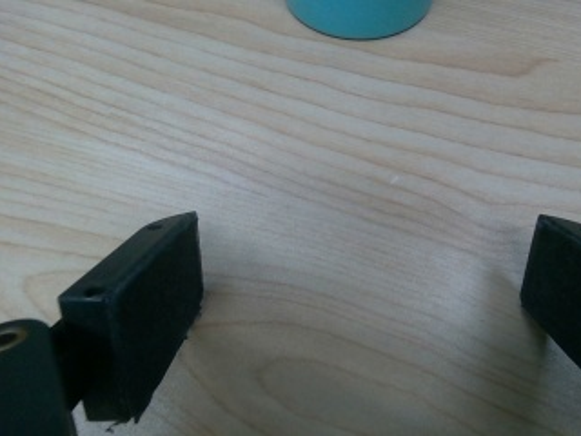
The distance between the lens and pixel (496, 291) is 95 mm.
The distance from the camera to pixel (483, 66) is 131 mm.
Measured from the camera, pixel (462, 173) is 112 mm away.
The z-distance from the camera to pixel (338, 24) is 137 mm.
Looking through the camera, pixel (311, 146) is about 121 mm away.
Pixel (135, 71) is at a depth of 142 mm.
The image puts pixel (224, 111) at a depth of 130 mm.
